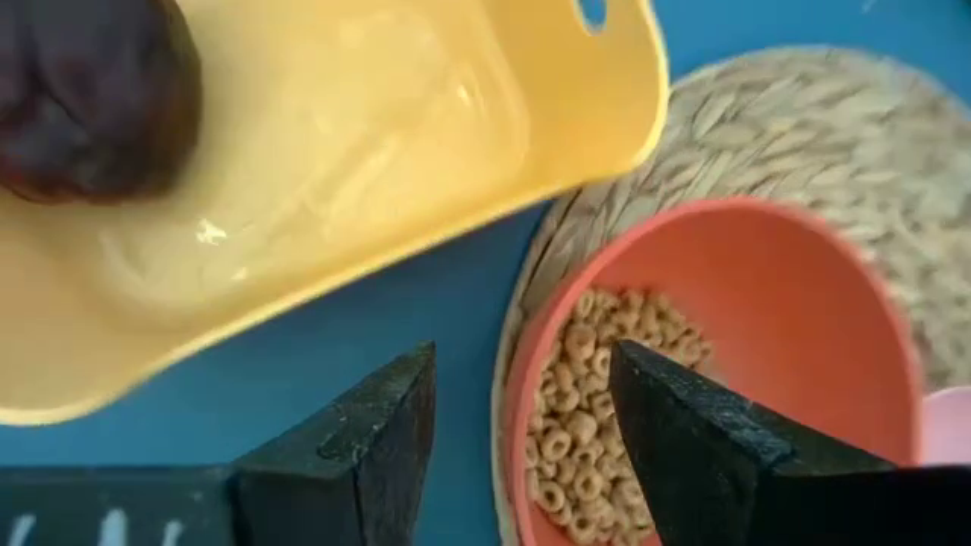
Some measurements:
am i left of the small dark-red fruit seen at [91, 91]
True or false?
False
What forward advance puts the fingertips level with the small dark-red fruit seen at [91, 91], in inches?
1.7 in forward.
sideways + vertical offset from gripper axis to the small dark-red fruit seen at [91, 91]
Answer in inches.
4.6 in left / 2.3 in up.
